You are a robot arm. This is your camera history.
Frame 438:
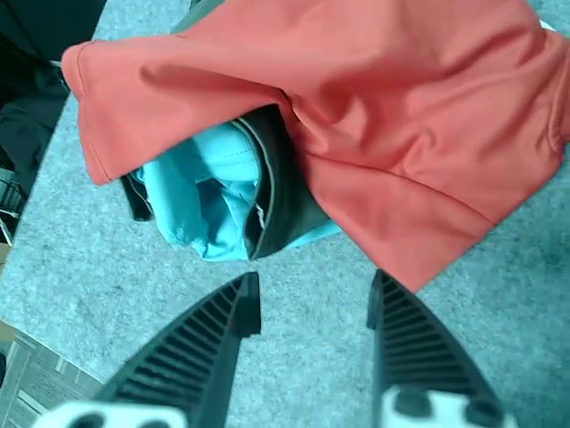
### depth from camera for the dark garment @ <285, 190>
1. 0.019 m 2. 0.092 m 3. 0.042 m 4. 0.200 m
4

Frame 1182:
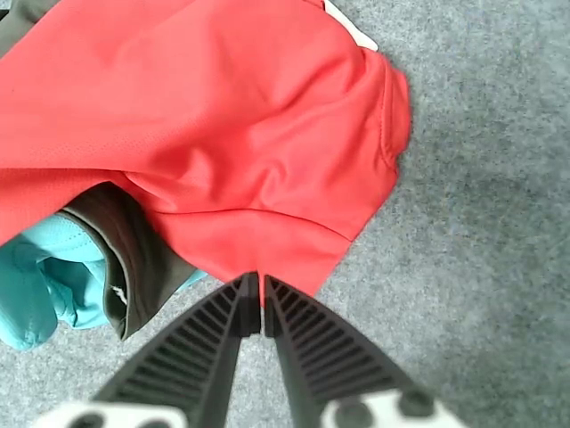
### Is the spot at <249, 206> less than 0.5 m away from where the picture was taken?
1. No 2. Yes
2

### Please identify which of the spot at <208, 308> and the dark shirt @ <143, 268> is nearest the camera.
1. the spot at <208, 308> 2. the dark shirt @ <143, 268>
1

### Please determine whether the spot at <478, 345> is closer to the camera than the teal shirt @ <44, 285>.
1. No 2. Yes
1

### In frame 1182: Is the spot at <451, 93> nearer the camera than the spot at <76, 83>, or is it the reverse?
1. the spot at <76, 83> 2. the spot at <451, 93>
1

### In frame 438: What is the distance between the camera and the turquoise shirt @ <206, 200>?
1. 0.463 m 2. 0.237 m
2

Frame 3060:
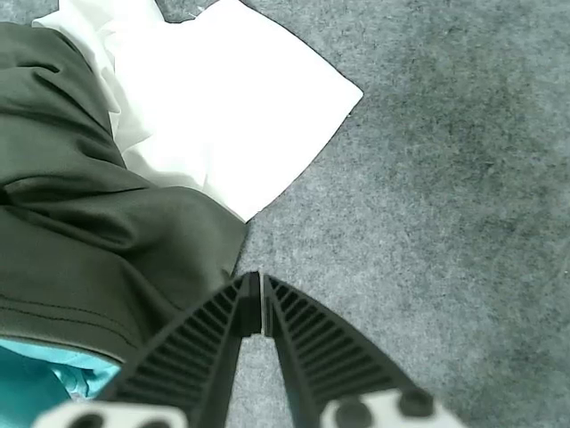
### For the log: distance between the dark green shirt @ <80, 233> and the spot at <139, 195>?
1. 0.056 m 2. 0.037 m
2

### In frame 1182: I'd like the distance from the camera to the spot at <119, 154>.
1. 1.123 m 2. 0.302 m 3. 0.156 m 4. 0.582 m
3

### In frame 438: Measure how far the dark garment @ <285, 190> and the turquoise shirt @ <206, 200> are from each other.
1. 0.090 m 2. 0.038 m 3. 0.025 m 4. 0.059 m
4

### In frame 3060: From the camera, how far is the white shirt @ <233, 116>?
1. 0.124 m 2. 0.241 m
2

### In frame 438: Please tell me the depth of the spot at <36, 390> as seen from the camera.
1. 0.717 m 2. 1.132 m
2

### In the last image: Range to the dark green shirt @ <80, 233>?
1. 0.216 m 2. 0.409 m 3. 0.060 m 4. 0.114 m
1

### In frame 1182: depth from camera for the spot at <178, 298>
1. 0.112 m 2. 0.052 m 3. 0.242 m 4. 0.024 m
3

